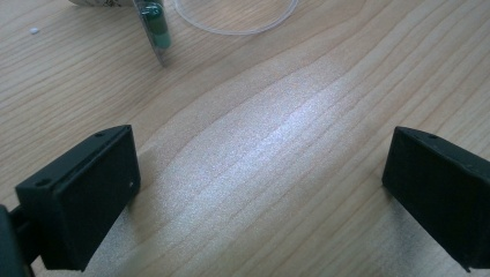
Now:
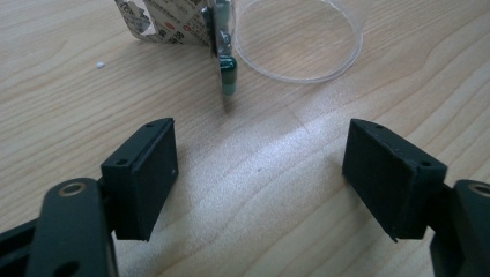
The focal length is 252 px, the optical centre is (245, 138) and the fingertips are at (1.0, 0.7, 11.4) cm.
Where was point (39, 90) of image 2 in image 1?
out of view
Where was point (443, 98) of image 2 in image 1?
[377, 40]
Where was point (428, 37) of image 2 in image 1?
out of view
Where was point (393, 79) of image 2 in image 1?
[330, 25]
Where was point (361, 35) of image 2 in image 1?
out of view
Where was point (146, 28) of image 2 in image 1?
out of view
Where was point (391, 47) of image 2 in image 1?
out of view
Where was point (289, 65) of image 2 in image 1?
[228, 19]
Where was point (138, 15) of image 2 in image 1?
out of view
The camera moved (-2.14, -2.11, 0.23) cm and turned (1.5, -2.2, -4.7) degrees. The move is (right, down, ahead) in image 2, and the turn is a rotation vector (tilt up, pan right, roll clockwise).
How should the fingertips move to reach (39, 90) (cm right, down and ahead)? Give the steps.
Same point in image 1: out of view, so can't triangulate
Estimated depth ≈ 12.0 cm
Right of the camera = (x - centre x) * depth / focal length = (39 - 245) * 12.0 / 252 = -9.8 cm
Down from the camera = (y - centre y) * depth / focal length = (90 - 138) * 12.0 / 252 = -2.3 cm
From the fingertips = (right, down, depth) - fingertips = (-9.8, -2.3, 12.0) - (1.0, 0.7, 11.4) = (-10.8, -3.0, 0.6) cm
Between the fingers? no
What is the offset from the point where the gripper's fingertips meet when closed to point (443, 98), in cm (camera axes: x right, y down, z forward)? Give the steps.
Same point in image 1: (377, 40)
Lens distortion: small
Corrected for the turn = (377, 40) rotated by (-1.5, 2.2, 4.7) degrees = (396, 57)
Disparity in x = 396 - 443 = -47 px
Pixels from centre = 396 - 245 = 151 px
Depth = (focal length * move right - pixels from centre * move ahead) / disparity = (252 * (-2.14) - 151 * 0.23) / (-47) = (-539.28 - 34.73) / (-47) = -574.01 / (-47) = 12.2 cm
Right of the camera = (x - centre x) * depth / focal length = (443 - 245) * 12.2 / 252 = 9.6 cm
Down from the camera = (y - centre y) * depth / focal length = (98 - 138) * 12.2 / 252 = -1.9 cm
From the fingertips = (right, down, depth) - fingertips = (9.6, -1.9, 12.2) - (1.0, 0.7, 11.4) = (8.6, -2.6, 0.8) cm
Between the fingers? no
